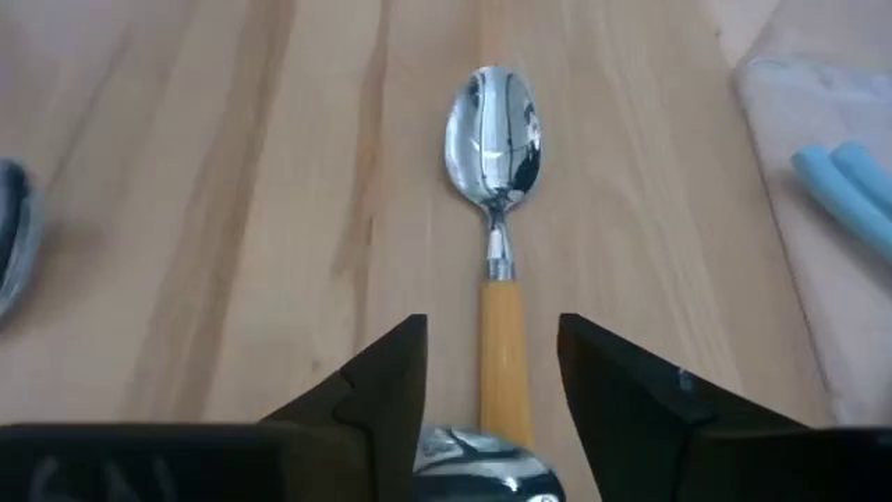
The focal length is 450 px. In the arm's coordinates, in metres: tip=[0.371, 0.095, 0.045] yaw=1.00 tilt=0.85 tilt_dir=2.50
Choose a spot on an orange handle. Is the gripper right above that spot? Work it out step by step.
Orange handle: pixel (506, 423)
Spot straight below the gripper: (472, 372)
Gap right in the picture ~ 0.009 m
Gap up in the picture ~ -0.017 m
Picture right, in the arm's axes = (cos(yaw), sin(yaw)) = (cos(1.00), sin(1.00)) = (0.540, 0.841)
Picture up, in the arm's axes = (-sin(yaw), cos(yaw)) = (-0.841, 0.540)
Move = gap right * picture right + gap up * picture up = 0.009 * (0.540, 0.841) + (-0.017) * (-0.841, 0.540) = (0.019, -0.002) m
Target = tip + move = (0.371, 0.095) + (0.019, -0.002) = (0.390, 0.093) m
Length of the move = sqrt(0.019**2 + (-0.002)**2) = 0.019 m
Lined up (within 0.02 m)? 0.019 < 0.02, so yes
